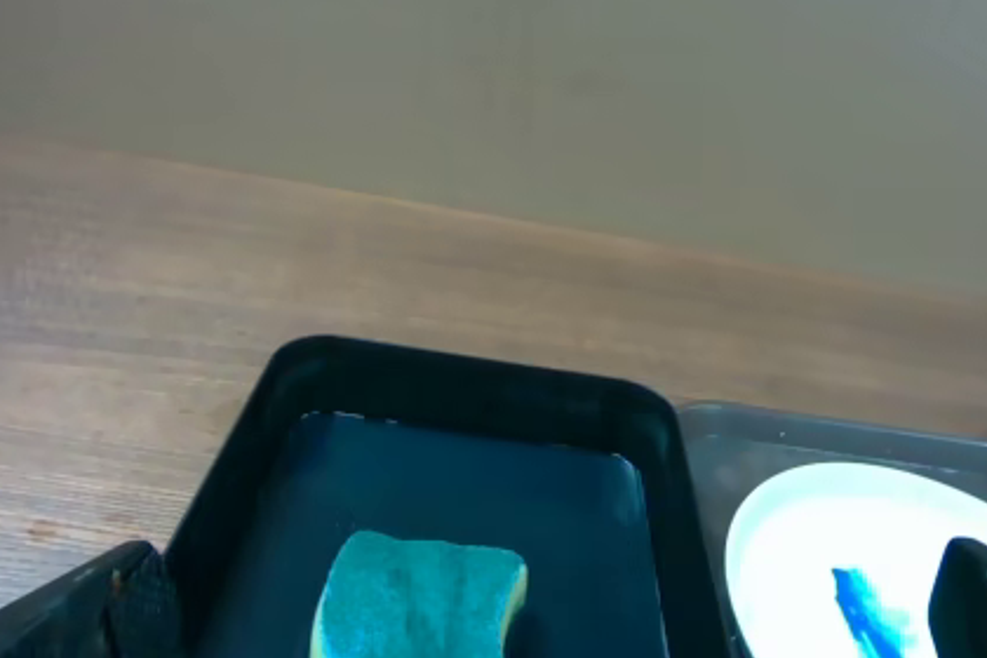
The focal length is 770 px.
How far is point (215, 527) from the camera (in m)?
0.269
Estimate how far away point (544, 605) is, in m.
0.294
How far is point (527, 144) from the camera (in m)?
0.583
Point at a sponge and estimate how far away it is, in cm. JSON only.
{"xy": [417, 628], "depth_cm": 24.1}
